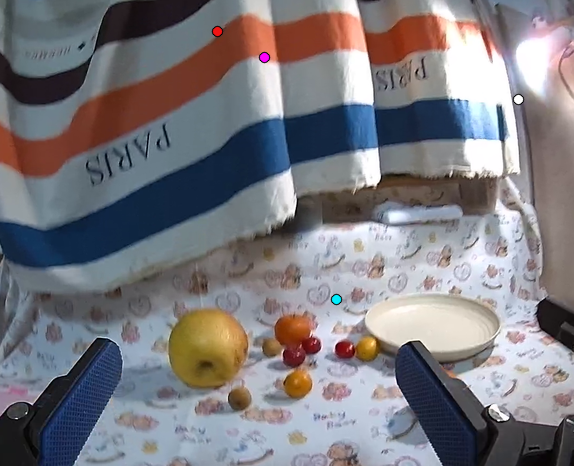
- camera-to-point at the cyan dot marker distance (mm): 481
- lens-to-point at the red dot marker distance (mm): 351
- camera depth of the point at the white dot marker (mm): 507
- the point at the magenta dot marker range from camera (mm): 354
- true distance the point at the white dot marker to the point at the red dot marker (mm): 589
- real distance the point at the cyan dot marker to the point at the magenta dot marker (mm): 351
